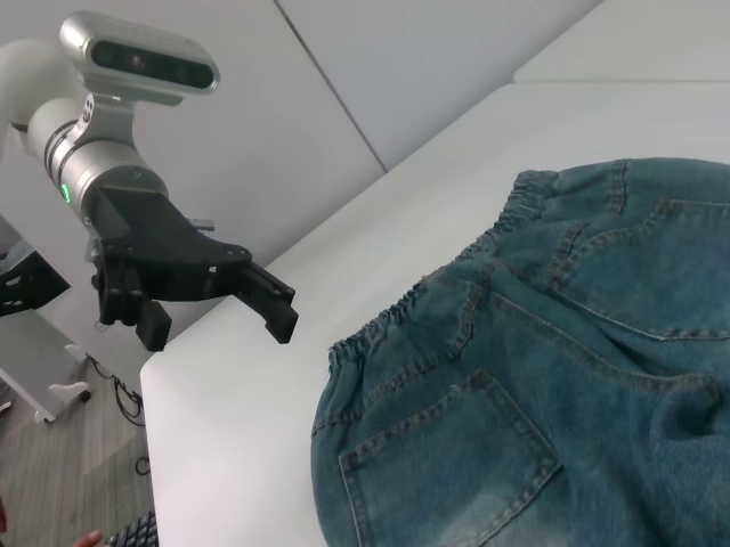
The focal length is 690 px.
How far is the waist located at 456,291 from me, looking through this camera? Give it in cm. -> 50.8 cm.
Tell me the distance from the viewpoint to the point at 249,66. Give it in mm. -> 819 mm.
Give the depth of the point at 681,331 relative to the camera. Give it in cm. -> 37.8 cm.
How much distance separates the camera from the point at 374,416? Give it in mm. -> 472 mm.
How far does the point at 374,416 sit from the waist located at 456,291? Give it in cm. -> 11.0 cm.
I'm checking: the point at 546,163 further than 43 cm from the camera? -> Yep.
